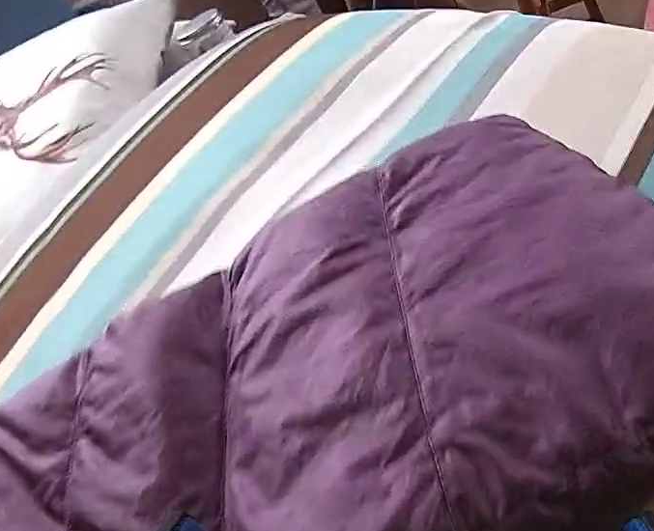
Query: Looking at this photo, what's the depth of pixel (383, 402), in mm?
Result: 127 mm
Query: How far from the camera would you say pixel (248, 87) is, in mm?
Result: 326 mm
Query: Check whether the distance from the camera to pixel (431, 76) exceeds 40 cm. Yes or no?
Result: no
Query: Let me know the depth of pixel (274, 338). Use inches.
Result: 6.2 in
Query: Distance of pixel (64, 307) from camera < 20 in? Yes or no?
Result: yes
